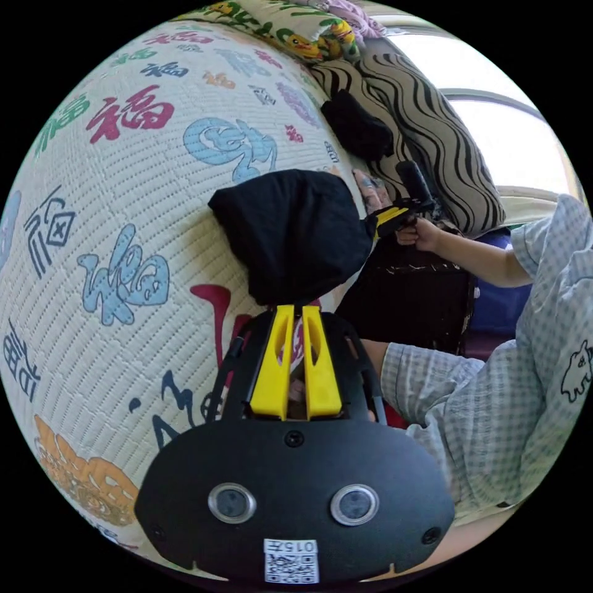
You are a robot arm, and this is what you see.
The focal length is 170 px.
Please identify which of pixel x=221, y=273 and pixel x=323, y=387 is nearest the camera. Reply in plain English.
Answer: Looks like pixel x=323, y=387.
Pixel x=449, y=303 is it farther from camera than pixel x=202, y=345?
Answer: yep
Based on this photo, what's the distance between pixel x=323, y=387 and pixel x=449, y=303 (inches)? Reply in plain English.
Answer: I'd say 28.1 inches.
